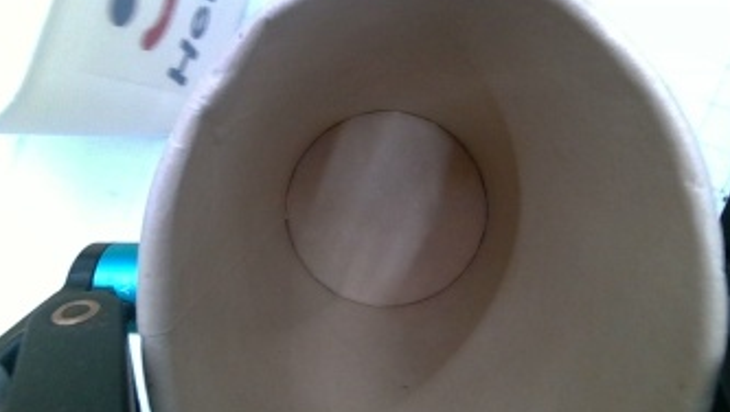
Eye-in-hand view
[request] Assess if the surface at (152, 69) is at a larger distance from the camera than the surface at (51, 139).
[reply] Nope.
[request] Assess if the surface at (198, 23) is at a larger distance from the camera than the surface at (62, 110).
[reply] Yep.
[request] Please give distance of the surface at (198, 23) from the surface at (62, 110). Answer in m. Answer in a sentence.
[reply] The distance of the surface at (198, 23) from the surface at (62, 110) is about 0.082 metres.
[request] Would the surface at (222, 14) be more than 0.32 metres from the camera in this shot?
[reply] Nope.
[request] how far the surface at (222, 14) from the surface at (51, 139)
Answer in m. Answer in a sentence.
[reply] From the surface at (222, 14) to the surface at (51, 139) it is 0.131 metres.
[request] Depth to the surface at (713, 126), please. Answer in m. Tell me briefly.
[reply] The surface at (713, 126) sits 0.251 metres from the camera.
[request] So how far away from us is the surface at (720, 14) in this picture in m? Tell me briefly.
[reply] The scene depth at the surface at (720, 14) is 0.245 metres.
